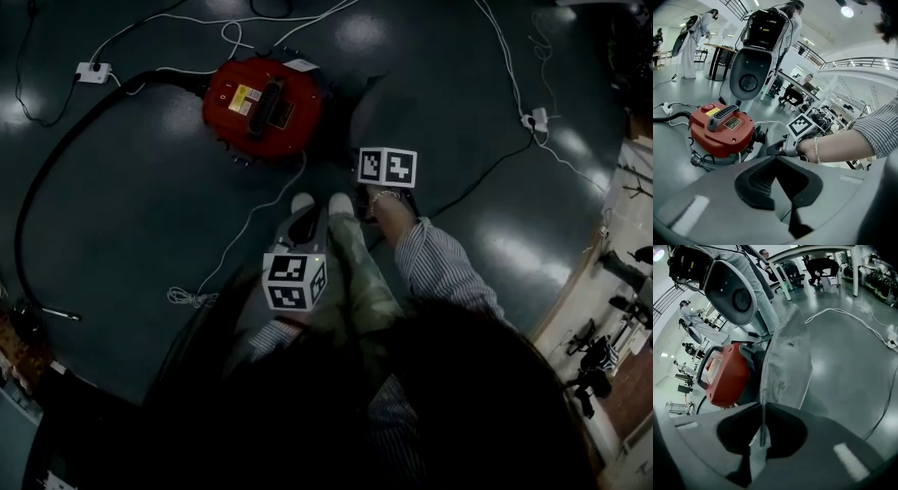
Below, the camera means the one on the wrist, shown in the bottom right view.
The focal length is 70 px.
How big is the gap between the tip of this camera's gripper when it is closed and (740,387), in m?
0.071

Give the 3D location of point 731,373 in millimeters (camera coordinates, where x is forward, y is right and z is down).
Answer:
(132, -90, 13)

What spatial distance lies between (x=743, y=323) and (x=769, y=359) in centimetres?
42.2

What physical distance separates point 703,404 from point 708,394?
167.8cm

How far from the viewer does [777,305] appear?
107.3 cm

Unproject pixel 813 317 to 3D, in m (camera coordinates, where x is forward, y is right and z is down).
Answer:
(0.633, 0.401, -0.501)

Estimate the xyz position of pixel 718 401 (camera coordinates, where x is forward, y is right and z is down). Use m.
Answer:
(0.121, -0.123, 0.078)

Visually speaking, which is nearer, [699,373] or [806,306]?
[699,373]

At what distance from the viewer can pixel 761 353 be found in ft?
0.566

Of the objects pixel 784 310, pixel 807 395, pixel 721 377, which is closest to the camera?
pixel 721 377

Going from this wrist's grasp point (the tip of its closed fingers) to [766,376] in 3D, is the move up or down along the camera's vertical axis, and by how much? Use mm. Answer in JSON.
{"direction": "up", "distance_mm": 38}

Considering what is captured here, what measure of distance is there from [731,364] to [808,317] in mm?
867

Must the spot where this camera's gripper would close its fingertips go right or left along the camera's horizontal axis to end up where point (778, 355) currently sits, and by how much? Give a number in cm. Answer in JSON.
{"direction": "right", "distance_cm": 3.1}

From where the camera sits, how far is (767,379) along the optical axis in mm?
119

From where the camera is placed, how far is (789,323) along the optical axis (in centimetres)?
13.8

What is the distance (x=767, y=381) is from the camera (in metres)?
0.117

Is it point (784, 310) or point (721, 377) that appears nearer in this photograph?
point (721, 377)

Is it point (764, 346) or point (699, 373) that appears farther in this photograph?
point (764, 346)

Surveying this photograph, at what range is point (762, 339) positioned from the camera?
0.812 m

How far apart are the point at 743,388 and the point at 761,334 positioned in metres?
0.791

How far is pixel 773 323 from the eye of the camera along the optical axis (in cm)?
66.9

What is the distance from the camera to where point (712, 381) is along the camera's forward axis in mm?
133

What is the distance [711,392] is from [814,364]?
0.552 metres

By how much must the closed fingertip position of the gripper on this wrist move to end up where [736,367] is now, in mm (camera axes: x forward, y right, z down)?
(36, -59, -53)

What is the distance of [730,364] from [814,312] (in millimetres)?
966

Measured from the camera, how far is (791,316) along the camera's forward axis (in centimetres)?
12.7

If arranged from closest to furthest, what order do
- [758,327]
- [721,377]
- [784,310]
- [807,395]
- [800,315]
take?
[721,377], [800,315], [807,395], [758,327], [784,310]
